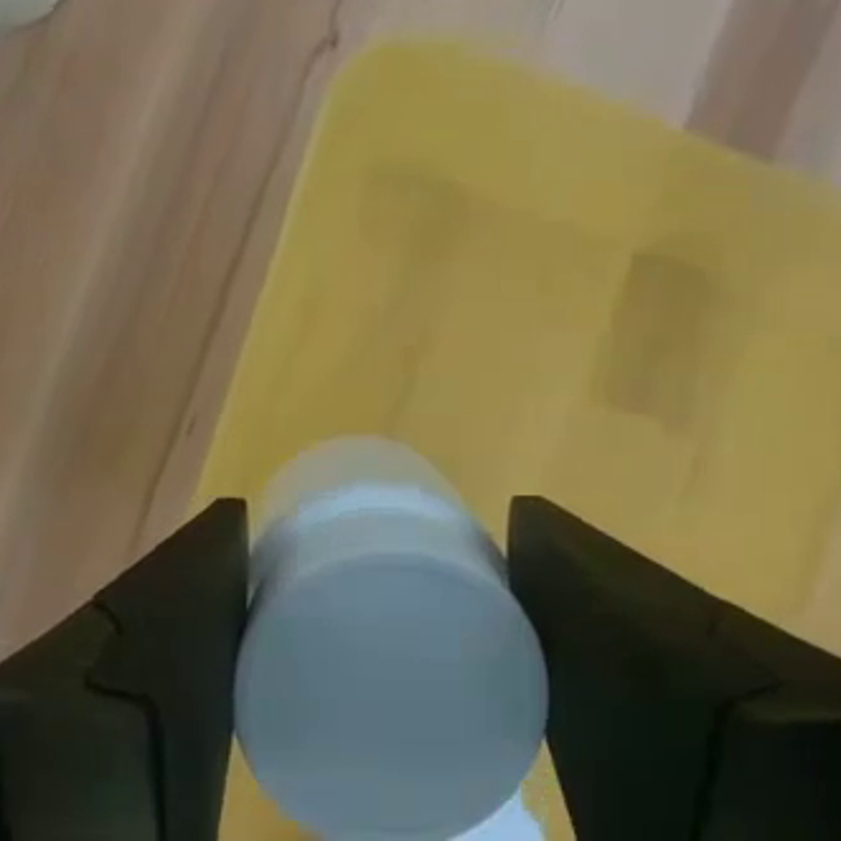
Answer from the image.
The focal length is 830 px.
fingertip-to-shallow yellow translucent plastic basket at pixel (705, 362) distance	159 millimetres
jaw tip to the small white capped pill bottle distance	25 millimetres
